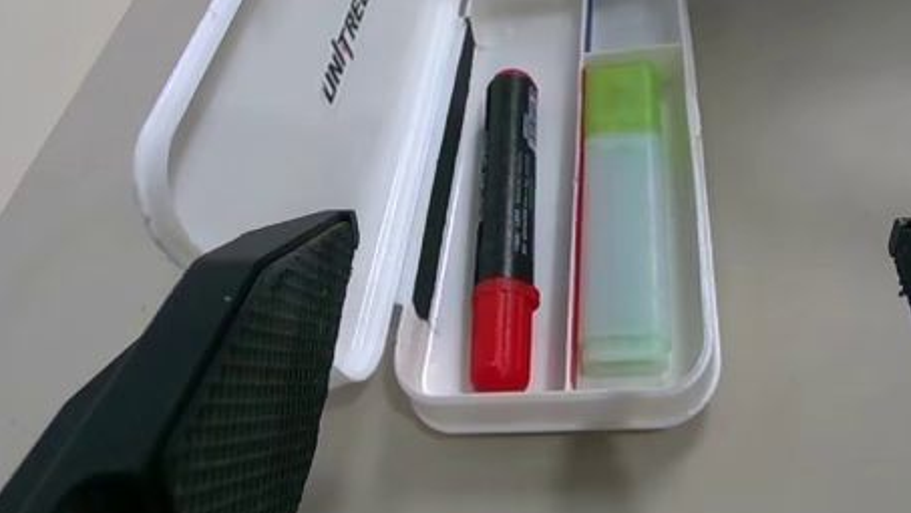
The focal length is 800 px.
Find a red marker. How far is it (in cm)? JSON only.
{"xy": [505, 220], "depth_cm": 23.5}
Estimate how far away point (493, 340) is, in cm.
21.3
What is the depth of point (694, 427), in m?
0.201
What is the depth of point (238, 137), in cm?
17.3
